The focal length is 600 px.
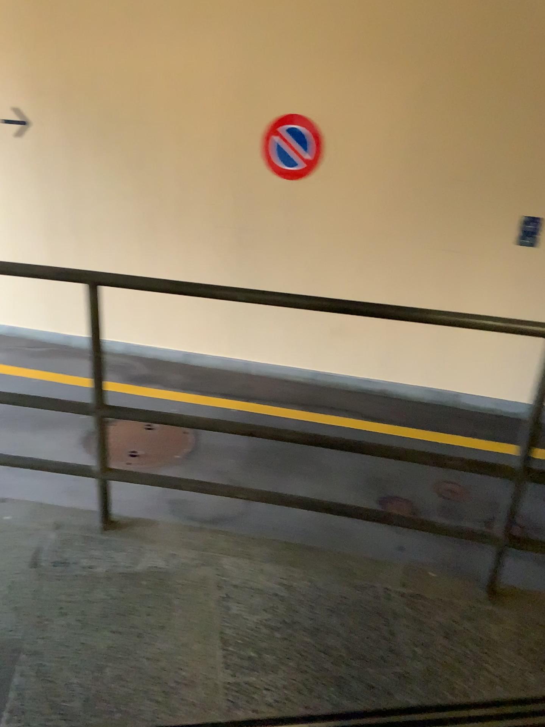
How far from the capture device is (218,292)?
70.5 inches

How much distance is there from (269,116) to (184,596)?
403 cm

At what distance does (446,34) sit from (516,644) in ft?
13.3

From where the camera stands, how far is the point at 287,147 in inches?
191

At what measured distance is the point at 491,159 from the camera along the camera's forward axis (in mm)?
4512

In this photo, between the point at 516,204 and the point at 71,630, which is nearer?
the point at 71,630

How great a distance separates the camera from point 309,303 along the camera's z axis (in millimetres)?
1779

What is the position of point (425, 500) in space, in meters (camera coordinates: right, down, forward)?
(0.99, 0.93, 3.86)

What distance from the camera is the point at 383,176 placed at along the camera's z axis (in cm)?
476

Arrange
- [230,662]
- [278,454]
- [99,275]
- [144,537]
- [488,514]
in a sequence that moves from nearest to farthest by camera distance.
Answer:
1. [230,662]
2. [99,275]
3. [144,537]
4. [488,514]
5. [278,454]

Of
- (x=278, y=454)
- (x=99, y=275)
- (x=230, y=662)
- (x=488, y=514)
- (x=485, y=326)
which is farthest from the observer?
(x=278, y=454)

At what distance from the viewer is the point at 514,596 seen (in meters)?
1.98

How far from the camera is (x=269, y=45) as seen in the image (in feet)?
15.3

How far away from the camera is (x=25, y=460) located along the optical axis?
1813mm

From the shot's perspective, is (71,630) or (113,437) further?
(113,437)

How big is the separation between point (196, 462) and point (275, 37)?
329 centimetres

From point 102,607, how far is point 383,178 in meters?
3.92

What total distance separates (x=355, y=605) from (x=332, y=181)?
374 cm

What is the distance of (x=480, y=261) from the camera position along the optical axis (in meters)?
4.87

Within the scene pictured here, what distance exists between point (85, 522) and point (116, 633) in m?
0.52

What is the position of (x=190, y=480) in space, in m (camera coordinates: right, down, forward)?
(-0.27, 0.41, 1.97)

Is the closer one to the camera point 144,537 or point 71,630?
point 71,630

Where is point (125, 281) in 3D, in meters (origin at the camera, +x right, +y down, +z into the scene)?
(-0.44, -0.22, 1.80)
